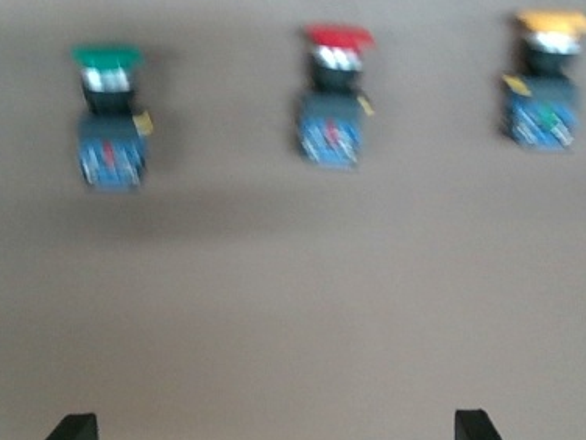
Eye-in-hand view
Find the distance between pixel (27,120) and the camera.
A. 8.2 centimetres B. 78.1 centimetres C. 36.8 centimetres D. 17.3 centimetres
C

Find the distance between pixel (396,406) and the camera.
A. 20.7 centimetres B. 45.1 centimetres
B

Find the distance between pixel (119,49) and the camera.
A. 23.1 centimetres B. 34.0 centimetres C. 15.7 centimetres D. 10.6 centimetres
B

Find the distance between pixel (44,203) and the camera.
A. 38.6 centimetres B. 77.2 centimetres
A

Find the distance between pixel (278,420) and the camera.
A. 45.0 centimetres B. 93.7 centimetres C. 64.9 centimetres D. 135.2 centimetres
A

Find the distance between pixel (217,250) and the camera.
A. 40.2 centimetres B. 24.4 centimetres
A

